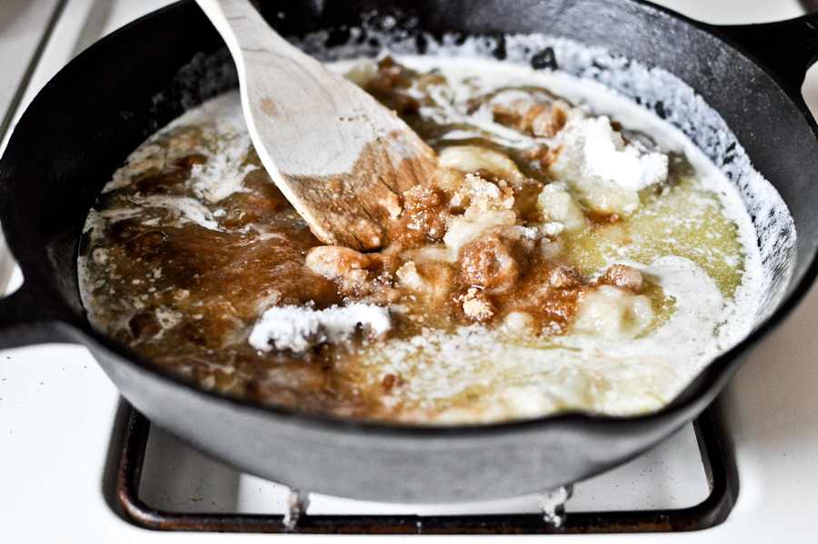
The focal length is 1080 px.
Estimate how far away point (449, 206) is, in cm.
46.9
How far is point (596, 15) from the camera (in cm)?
54.7
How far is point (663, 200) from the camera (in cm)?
48.8
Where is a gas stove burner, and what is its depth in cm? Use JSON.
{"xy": [431, 523], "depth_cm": 38.7}
